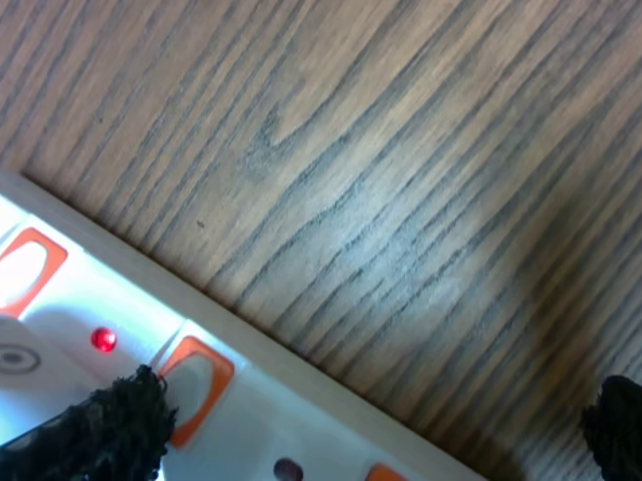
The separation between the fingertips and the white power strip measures 26 mm.
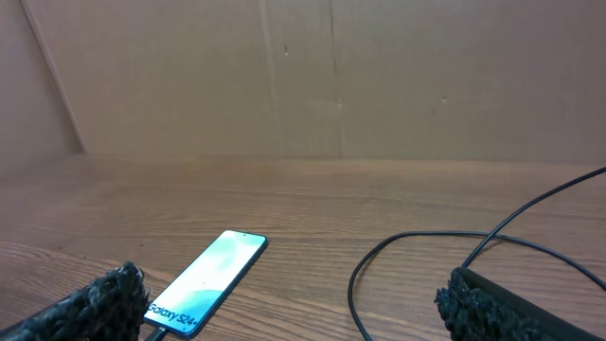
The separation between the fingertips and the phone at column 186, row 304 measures 290 mm.
